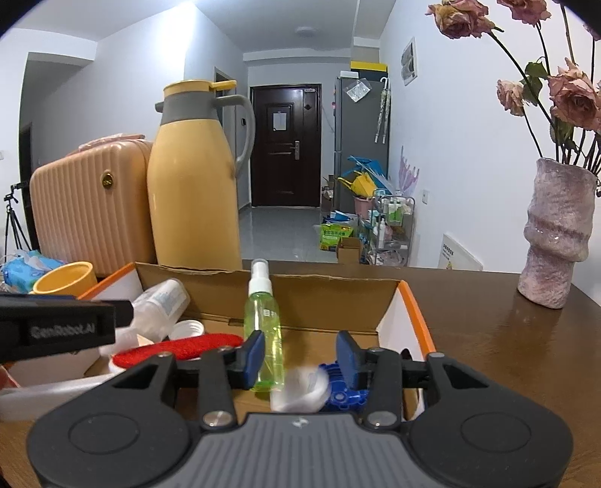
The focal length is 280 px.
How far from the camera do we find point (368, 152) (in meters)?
2.62

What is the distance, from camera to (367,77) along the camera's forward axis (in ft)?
7.76

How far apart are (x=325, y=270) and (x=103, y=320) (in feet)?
1.30

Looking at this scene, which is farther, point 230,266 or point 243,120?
point 243,120

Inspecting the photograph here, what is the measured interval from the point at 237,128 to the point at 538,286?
4.27 meters

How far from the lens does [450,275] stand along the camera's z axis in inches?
17.83

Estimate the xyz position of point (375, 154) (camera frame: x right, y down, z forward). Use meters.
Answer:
(0.755, -1.186, 2.619)

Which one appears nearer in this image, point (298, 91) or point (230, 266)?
point (230, 266)

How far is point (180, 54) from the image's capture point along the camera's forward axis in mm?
1896

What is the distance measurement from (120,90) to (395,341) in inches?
132.06

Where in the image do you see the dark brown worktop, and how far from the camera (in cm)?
(499,338), 28.4 cm

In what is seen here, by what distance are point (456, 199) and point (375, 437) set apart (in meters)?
1.40

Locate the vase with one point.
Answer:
(555, 233)

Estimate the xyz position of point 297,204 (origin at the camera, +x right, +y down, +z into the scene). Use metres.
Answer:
(-0.065, -1.104, 4.565)

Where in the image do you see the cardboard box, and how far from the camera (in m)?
[409, 311], 0.228 m

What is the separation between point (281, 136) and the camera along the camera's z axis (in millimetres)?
4168

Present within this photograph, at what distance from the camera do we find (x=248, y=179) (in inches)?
172.86

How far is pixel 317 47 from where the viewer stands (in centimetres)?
326.0

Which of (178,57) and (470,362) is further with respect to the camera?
(178,57)

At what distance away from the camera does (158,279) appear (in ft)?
1.04
